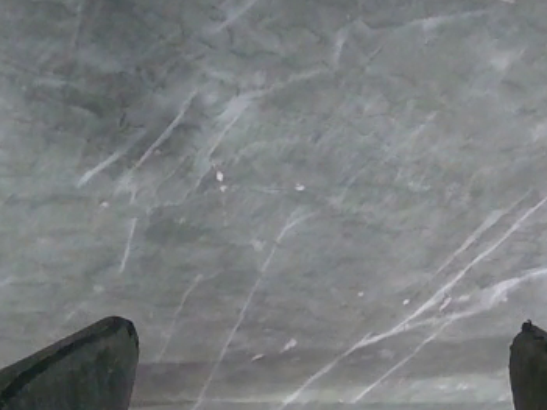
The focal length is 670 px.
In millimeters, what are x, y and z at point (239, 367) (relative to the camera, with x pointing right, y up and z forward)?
(-13, -62, 255)

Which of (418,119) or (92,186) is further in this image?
(418,119)

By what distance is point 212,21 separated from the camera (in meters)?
0.177

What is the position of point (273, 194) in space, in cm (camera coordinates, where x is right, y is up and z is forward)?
(0.0, 0.3, 21.4)

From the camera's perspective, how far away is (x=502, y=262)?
268mm

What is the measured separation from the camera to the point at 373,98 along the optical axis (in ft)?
0.671

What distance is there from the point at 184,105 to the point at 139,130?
0.55 inches

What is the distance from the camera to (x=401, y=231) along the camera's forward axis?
24.0 cm

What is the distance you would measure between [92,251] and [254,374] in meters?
0.088

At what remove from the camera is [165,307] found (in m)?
0.227

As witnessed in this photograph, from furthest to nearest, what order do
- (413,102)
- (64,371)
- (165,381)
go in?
(165,381)
(413,102)
(64,371)

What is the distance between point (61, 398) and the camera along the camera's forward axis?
11.2cm

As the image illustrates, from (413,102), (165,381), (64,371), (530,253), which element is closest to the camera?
(64,371)

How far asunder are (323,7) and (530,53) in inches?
2.96

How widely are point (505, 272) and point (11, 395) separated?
0.721 ft

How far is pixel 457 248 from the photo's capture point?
0.254m

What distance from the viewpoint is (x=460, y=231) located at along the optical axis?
0.820 ft

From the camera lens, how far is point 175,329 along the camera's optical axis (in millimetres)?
234

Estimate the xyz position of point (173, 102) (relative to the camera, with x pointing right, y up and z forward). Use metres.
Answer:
(-0.026, 0.027, 0.186)

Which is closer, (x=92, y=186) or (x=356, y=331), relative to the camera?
(x=92, y=186)

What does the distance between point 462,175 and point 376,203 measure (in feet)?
0.108

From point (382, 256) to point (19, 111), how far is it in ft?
0.428

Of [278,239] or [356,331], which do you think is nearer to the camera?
[278,239]
